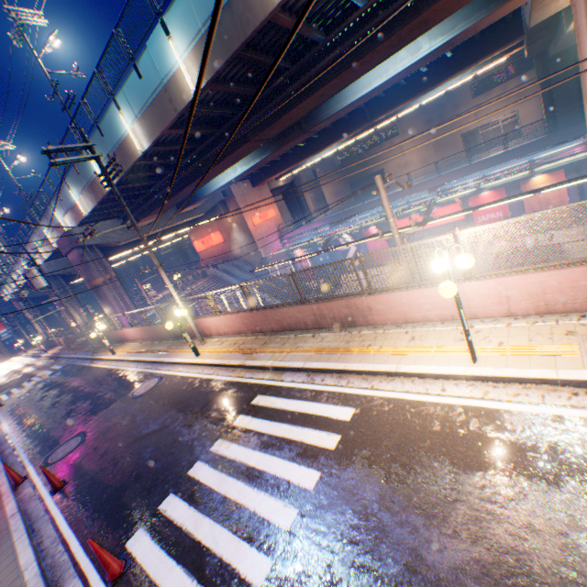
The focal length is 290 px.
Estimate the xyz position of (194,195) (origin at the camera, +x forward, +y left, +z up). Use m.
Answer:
(27.12, 9.11, 9.03)

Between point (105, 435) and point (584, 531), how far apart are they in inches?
476

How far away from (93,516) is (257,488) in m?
4.27

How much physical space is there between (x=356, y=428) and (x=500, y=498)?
2485mm

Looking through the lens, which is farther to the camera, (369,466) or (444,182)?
(444,182)

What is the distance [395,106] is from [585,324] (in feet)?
83.6

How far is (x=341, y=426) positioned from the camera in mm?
6074

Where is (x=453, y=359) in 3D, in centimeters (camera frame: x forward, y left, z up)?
(617, -337, -140)

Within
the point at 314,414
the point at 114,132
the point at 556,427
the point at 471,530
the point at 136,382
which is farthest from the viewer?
the point at 114,132

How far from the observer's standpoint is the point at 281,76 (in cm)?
1259

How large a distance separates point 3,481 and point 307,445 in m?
10.8

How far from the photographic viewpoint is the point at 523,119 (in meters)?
36.3

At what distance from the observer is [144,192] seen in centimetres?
2100

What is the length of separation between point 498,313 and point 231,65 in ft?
39.5

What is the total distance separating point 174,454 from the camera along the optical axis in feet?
24.7

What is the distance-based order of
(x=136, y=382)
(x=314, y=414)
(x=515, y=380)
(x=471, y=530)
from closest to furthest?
(x=471, y=530), (x=515, y=380), (x=314, y=414), (x=136, y=382)

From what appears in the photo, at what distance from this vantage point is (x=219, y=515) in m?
5.32

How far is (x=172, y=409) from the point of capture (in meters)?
9.77

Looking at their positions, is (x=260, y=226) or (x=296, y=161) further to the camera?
(x=260, y=226)

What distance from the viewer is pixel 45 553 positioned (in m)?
6.21

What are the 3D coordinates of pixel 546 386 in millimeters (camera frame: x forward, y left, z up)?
(4961, -4271, -1574)

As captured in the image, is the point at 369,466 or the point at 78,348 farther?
the point at 78,348

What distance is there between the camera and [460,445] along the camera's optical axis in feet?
15.3
